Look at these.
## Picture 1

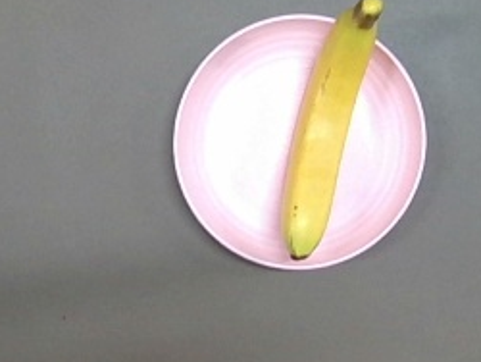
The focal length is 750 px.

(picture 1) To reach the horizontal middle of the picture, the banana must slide left.
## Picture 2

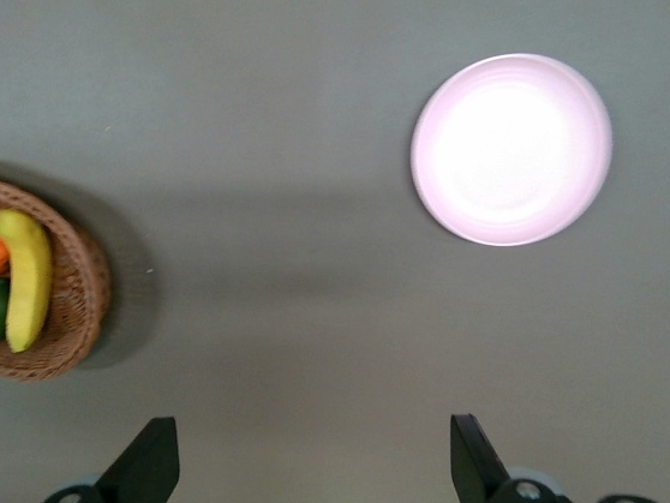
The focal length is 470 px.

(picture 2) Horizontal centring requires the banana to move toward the right.
